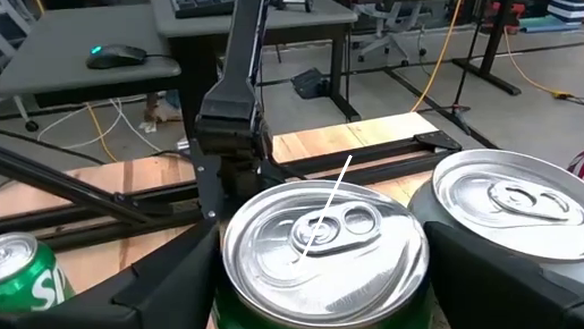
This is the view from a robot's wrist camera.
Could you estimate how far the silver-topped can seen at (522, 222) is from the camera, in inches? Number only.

4.4

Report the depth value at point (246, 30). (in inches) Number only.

17.4

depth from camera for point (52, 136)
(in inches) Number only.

92.2

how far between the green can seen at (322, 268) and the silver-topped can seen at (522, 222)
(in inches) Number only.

2.7

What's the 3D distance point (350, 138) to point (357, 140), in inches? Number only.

0.5

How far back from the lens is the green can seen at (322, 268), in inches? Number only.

3.5

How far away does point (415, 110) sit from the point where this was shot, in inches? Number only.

101.3

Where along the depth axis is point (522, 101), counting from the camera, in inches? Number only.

105.9

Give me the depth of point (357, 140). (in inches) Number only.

27.2

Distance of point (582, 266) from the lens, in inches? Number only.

4.0

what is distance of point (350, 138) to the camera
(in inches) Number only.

27.4

